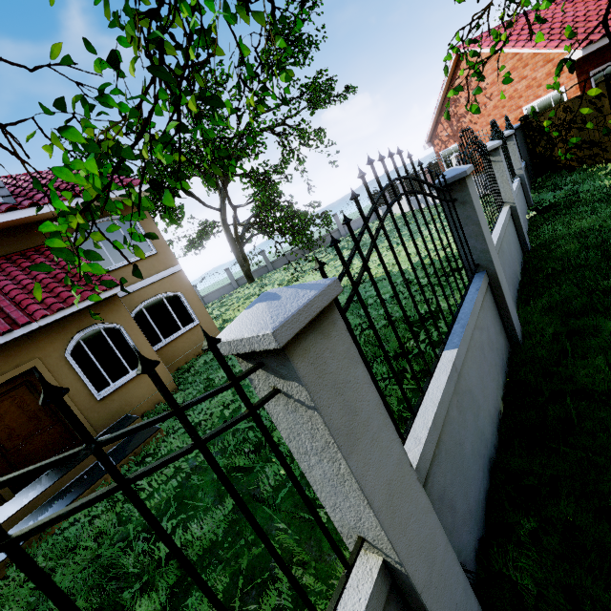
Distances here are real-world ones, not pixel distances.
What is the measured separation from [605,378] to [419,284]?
92.7 inches

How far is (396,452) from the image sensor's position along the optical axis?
1557 mm

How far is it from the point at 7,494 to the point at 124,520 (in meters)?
3.69

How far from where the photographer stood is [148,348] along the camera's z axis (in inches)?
334

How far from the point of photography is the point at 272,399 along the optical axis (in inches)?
54.0

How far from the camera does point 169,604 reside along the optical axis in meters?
3.08

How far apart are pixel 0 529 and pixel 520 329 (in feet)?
17.6

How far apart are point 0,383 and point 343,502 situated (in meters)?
8.12

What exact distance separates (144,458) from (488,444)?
6023mm

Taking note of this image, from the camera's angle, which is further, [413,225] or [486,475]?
[413,225]

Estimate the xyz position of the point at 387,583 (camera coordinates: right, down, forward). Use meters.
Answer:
(0.40, 1.35, 1.48)

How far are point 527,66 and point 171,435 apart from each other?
1869cm

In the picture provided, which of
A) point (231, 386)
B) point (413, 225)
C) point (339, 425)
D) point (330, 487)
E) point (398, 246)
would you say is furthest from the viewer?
point (413, 225)

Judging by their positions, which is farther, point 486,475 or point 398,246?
point 398,246

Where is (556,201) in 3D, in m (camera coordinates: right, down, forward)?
(7.50, -3.10, 9.15)

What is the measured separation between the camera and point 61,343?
7160mm

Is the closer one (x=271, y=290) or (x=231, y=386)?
(x=231, y=386)

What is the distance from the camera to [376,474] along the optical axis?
1405 mm

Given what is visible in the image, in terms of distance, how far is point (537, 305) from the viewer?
5.01 m

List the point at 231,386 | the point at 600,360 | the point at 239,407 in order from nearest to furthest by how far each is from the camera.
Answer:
the point at 231,386, the point at 600,360, the point at 239,407

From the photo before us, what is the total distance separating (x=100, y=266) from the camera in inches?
88.0

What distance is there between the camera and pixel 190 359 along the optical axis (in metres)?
11.4

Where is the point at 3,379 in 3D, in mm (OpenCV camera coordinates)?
(-6274, 1536, 6344)
